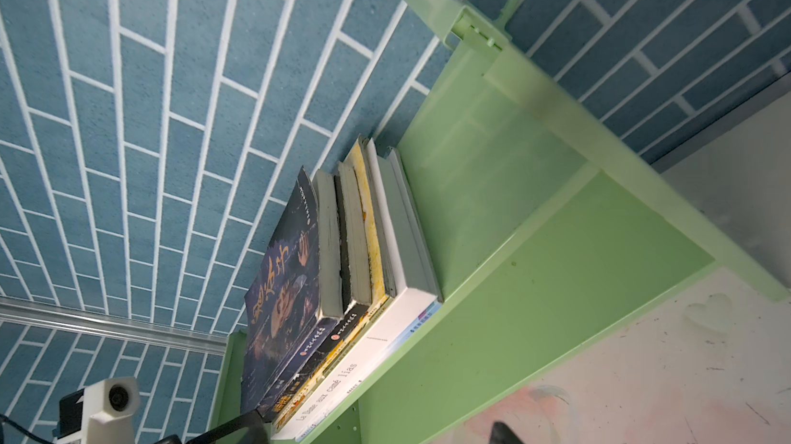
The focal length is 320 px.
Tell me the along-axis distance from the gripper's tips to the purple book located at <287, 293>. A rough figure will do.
18 cm in the pointing direction.

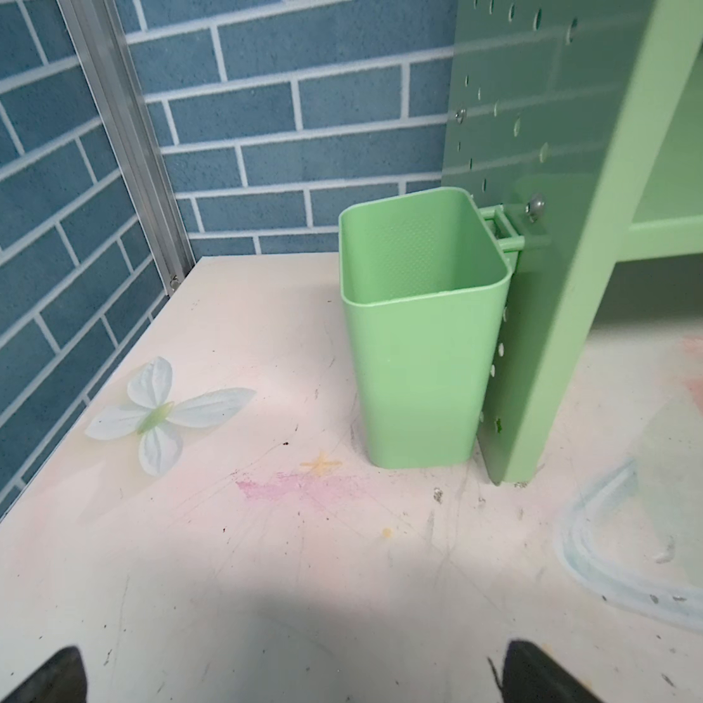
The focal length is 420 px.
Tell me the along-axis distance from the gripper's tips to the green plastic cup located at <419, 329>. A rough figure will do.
10 cm in the pointing direction.

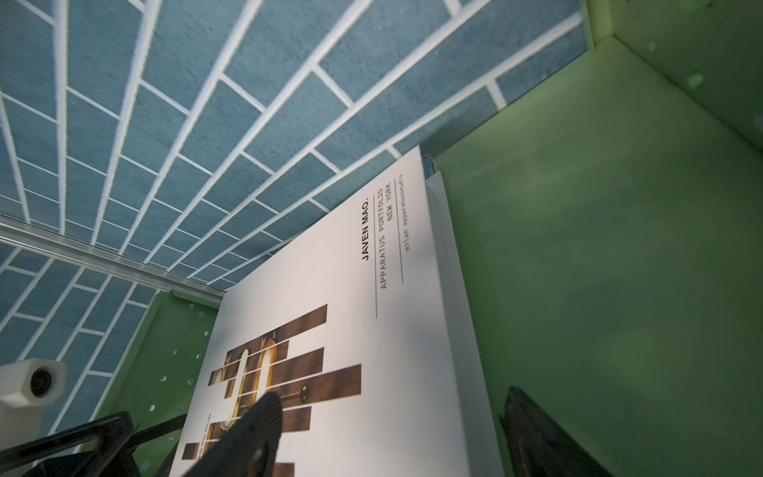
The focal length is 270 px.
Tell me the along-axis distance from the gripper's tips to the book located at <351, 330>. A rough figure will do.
5 cm in the pointing direction.

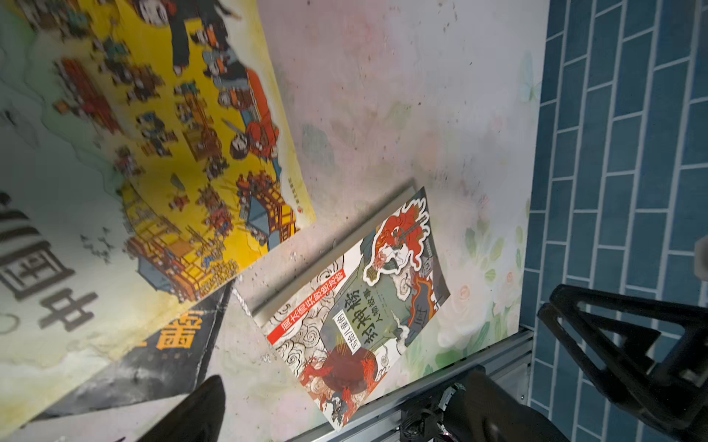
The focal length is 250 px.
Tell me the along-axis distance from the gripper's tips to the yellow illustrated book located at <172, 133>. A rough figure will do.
10 cm in the pointing direction.

